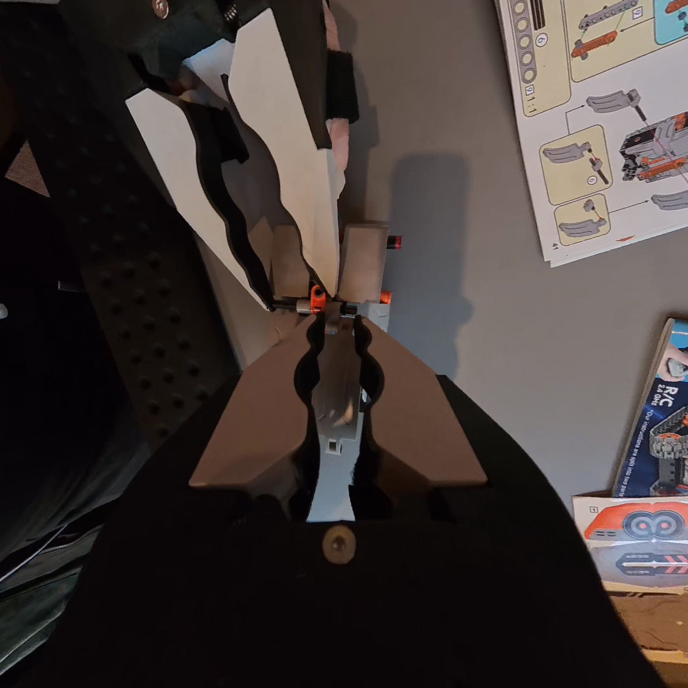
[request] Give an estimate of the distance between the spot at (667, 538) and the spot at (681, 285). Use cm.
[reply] 17
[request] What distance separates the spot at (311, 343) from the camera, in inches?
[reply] 5
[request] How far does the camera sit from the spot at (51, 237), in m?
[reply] 0.24
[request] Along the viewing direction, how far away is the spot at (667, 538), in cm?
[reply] 19
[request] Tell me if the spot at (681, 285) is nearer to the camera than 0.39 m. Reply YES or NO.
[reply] YES
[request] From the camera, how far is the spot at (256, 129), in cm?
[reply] 11
